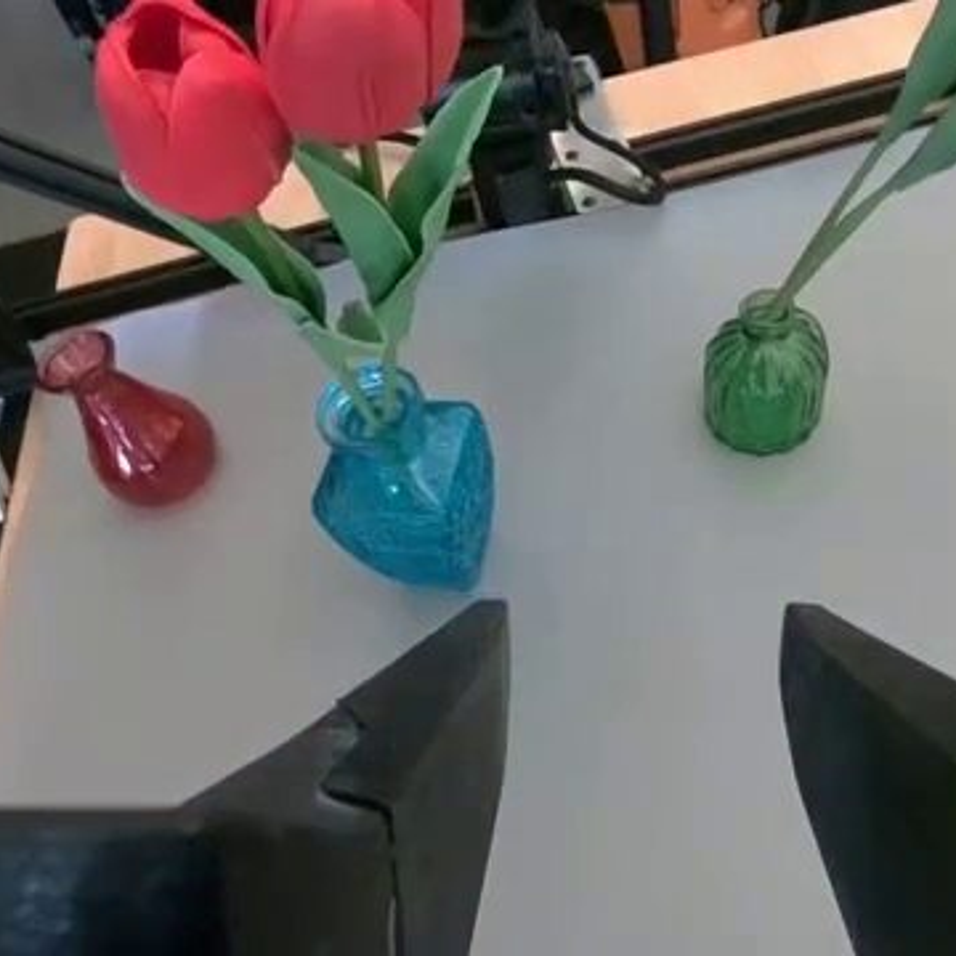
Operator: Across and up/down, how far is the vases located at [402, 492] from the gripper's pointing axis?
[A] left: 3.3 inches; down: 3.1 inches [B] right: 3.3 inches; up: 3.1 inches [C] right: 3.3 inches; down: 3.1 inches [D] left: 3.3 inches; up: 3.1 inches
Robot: A
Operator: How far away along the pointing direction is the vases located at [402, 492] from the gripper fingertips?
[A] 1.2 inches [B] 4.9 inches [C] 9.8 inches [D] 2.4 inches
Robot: C
